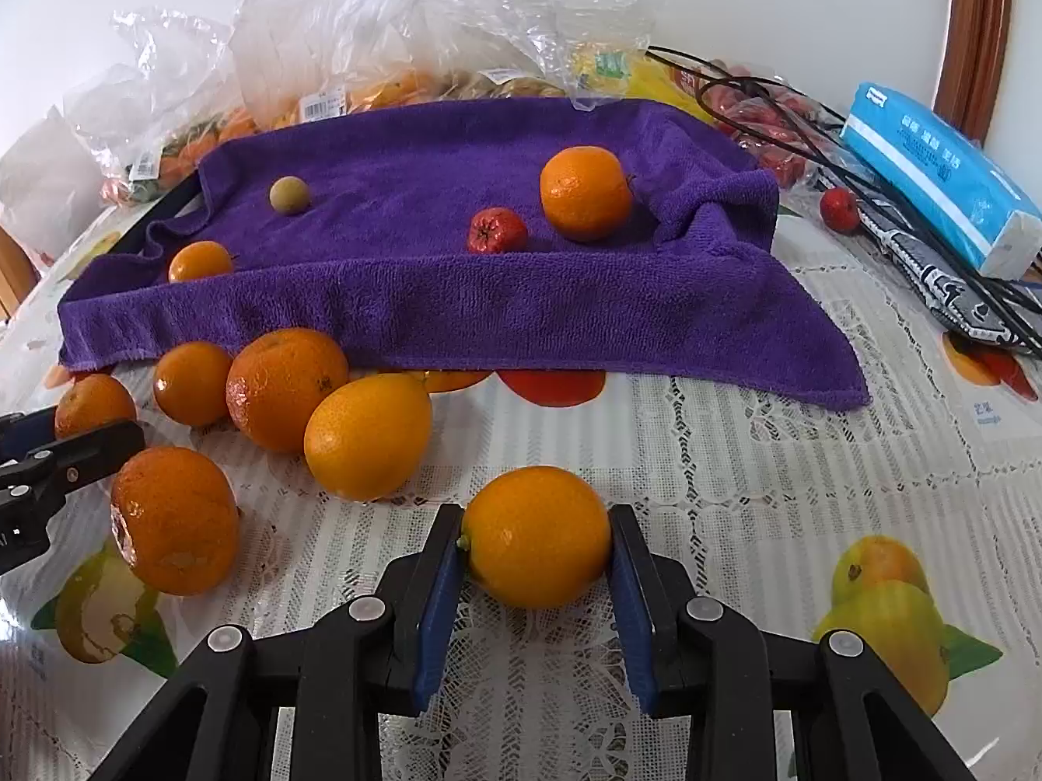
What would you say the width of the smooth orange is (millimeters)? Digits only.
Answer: 32
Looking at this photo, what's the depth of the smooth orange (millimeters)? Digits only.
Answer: 97
